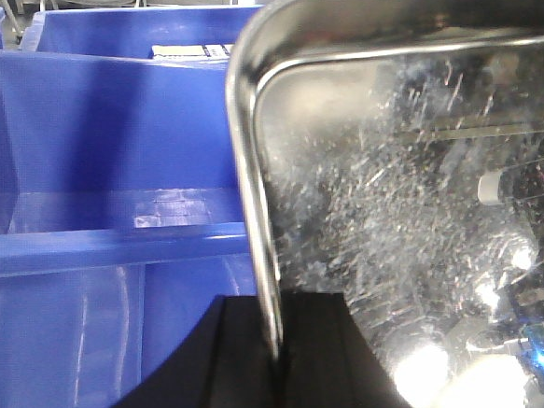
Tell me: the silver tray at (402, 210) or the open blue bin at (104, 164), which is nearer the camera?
The silver tray
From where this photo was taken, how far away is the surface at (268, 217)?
Approximately 13.5 centimetres
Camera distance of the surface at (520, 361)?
Approximately 17.9 centimetres
